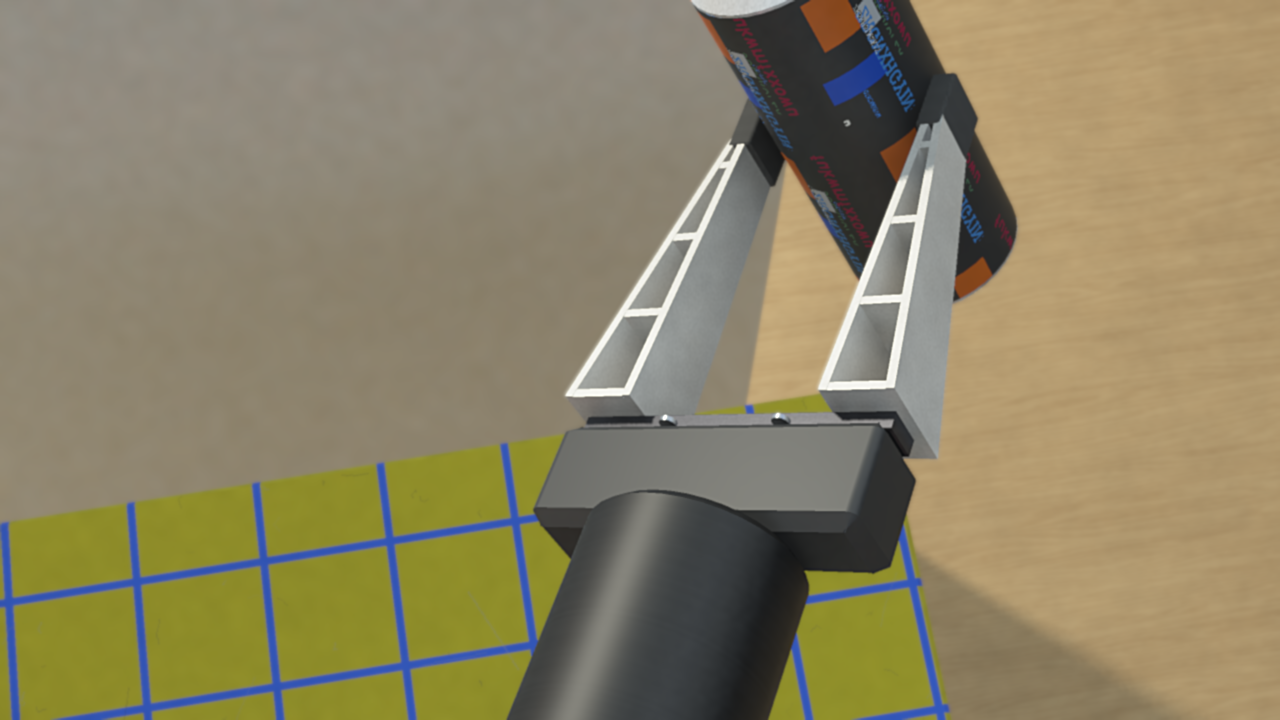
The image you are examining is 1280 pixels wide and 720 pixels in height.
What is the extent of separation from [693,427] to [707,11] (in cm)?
11.4

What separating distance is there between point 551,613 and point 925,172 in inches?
6.25

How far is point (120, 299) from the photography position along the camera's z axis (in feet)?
3.702

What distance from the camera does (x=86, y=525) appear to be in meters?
0.832

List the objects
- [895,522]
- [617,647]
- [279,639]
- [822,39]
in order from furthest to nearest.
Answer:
[279,639] > [822,39] > [895,522] > [617,647]

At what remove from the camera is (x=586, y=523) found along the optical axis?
1.580 ft

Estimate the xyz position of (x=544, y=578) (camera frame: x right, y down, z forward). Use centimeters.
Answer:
(-4.1, 9.3, 82.4)

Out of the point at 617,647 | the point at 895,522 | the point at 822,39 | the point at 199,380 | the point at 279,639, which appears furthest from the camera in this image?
the point at 199,380

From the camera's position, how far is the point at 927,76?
1.793 feet

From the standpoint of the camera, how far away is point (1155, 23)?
1.826 metres

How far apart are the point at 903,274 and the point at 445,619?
14.19 inches

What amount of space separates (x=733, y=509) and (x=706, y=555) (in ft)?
0.053

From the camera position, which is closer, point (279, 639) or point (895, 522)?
point (895, 522)

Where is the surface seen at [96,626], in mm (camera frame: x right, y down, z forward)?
(-229, 112, 817)

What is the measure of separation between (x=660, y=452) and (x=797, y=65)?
11.3 centimetres

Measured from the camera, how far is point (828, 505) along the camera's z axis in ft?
1.511

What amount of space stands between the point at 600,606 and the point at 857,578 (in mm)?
388

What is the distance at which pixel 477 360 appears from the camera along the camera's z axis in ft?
4.361

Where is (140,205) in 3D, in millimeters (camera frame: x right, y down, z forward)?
(-262, -81, 1016)

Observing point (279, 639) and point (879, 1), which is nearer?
point (879, 1)

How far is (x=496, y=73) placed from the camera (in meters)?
0.943

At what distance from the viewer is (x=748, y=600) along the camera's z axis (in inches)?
17.90
